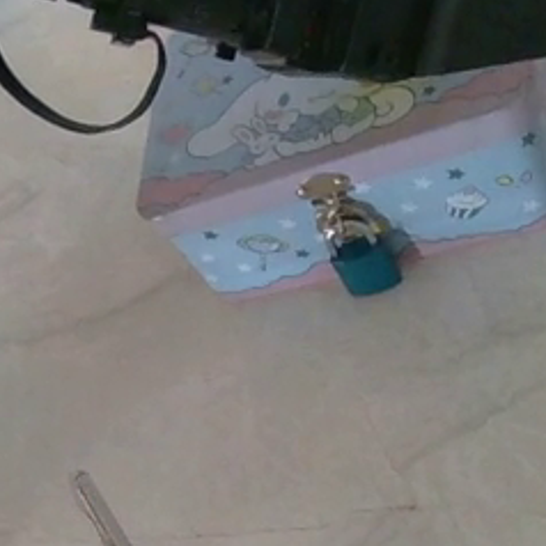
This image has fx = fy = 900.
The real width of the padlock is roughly 2.5 centimeters.
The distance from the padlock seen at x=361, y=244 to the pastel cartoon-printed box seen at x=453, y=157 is 5.6 centimeters.
